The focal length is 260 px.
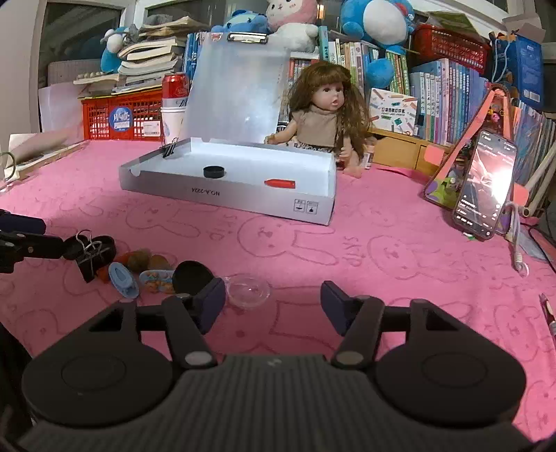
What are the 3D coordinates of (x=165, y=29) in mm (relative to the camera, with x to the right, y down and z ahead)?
(-287, -504, 494)

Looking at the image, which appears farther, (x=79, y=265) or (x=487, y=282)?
(x=487, y=282)

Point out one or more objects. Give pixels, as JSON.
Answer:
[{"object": "small clear plastic dish", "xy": [248, 290]}]

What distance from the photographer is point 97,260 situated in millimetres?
179

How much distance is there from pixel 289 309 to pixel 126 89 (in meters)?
0.72

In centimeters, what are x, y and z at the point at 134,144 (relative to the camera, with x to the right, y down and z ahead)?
(-37.5, -20.4, 59.4)

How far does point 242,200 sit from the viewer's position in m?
0.30

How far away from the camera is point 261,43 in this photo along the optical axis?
522 mm

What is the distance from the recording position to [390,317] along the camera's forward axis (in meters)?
0.08

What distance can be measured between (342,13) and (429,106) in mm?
334

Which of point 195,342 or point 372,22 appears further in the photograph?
point 372,22

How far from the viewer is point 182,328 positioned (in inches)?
2.73

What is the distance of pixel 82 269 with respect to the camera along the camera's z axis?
168mm

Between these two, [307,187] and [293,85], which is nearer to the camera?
[307,187]

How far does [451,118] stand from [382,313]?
0.67m

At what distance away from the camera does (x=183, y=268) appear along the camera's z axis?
18.1 cm

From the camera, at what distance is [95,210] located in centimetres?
27.8

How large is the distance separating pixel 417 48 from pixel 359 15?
196 mm
